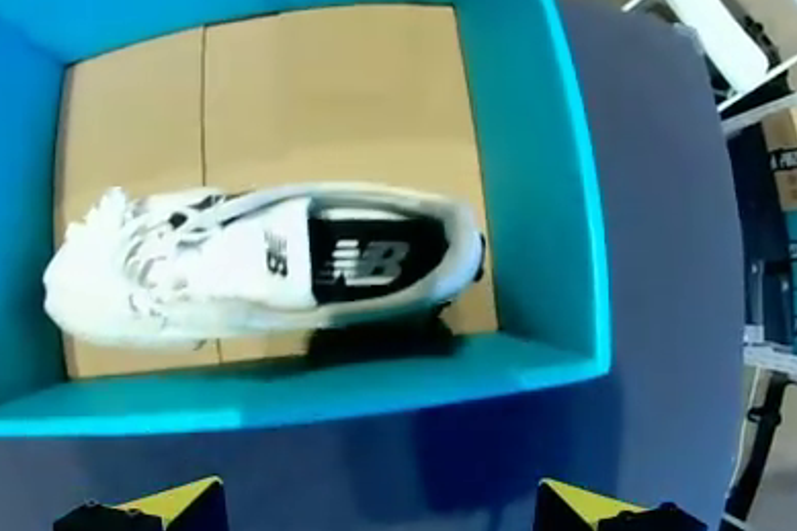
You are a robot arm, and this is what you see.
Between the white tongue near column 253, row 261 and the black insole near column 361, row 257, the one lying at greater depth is the black insole.
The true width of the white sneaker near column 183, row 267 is 7.0 cm.
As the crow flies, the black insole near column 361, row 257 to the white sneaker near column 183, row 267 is 10.8 cm.
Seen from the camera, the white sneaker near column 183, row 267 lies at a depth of 20.8 cm.
